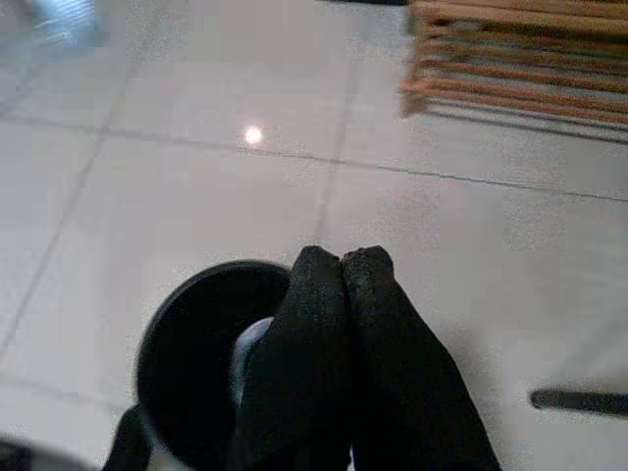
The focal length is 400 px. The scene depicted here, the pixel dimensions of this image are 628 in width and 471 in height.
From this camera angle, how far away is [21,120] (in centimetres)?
93.2

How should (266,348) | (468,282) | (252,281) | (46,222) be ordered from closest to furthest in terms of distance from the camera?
(266,348) → (252,281) → (468,282) → (46,222)

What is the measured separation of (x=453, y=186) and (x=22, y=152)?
0.949m

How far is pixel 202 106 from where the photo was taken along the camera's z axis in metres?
0.885

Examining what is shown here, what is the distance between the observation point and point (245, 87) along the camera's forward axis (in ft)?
2.918

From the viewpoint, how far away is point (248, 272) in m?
0.501

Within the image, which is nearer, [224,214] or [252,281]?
[252,281]

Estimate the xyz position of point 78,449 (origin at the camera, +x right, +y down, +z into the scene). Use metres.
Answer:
(-0.396, 0.364, 0.662)

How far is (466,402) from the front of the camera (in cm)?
6.2

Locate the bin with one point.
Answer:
(182, 335)

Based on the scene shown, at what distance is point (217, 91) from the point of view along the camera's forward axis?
2.934 ft

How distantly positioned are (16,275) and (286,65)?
2.352 feet

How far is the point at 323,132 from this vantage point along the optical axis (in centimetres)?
83.0

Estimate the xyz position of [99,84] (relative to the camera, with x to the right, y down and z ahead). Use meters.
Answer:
(-0.513, -0.349, 0.937)

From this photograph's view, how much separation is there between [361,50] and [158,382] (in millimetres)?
775

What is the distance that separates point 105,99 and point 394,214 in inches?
28.25

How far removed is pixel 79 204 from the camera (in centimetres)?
83.9

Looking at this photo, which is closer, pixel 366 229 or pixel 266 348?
pixel 266 348
